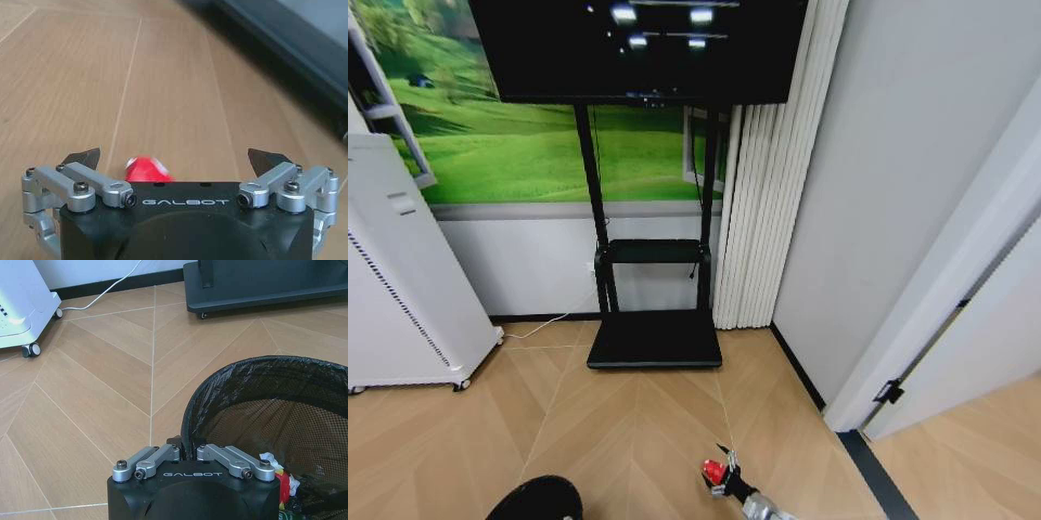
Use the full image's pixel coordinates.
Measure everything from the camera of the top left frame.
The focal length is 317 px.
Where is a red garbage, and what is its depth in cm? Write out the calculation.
Pixel: (147, 169)
Opposite edges: (125, 169), (167, 169)
Size in pixels = 167 − 125 = 42 px
Real size ≈ 3.2 cm
Distance from the camera = focal length × real size ÷ size in pixels = 317 × 3.2 ÷ 42 = 24.2 cm
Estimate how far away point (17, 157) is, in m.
0.232
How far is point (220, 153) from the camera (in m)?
0.358
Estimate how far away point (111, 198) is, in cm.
12.2
